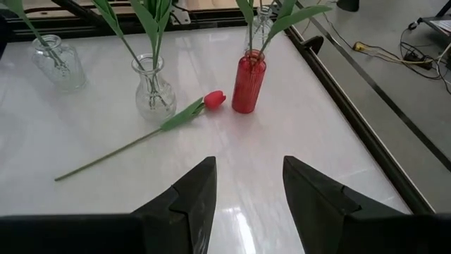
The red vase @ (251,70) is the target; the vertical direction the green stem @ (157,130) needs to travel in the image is up.
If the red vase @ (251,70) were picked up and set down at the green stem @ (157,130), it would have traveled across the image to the left.
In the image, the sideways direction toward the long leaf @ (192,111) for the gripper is left.
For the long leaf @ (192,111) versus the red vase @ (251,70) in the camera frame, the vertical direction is down.
